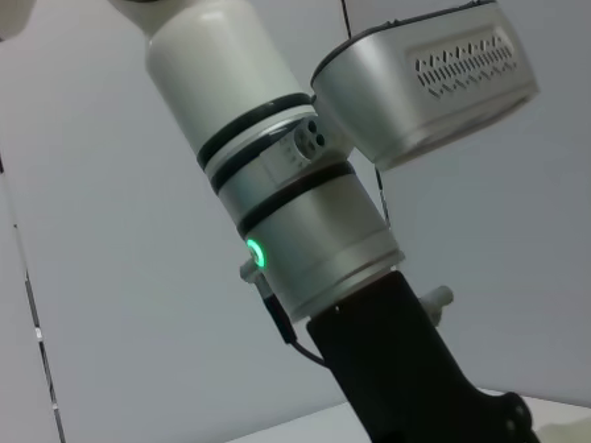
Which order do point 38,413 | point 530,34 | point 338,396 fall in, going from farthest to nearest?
point 338,396
point 38,413
point 530,34

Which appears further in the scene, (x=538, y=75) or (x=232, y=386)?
(x=232, y=386)

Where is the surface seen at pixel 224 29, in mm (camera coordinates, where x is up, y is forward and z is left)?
(89, 374, 33)

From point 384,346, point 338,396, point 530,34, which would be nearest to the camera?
point 384,346

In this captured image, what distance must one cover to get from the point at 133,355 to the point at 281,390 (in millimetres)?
172

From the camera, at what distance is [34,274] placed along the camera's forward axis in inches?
31.90

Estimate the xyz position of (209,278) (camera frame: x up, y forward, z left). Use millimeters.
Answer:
(-63, 873, 95)

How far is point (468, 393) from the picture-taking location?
33.6 cm

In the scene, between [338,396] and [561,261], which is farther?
[338,396]

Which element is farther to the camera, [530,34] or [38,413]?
[38,413]

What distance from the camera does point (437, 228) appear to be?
34.15 inches

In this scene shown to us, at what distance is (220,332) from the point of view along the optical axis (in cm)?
87.5

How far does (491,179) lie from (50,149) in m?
0.441

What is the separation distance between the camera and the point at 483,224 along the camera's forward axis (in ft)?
2.616

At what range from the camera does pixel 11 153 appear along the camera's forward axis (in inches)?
31.69

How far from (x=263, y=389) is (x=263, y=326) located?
2.78 inches

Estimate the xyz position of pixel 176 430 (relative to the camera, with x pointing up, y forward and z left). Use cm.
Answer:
(-22.4, 85.2, 12.8)

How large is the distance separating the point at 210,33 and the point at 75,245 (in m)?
0.502

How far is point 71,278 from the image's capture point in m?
0.822

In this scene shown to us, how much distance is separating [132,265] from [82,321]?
0.076 meters

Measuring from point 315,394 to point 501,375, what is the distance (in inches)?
8.43

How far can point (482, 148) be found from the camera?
776 millimetres

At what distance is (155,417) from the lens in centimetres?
84.5
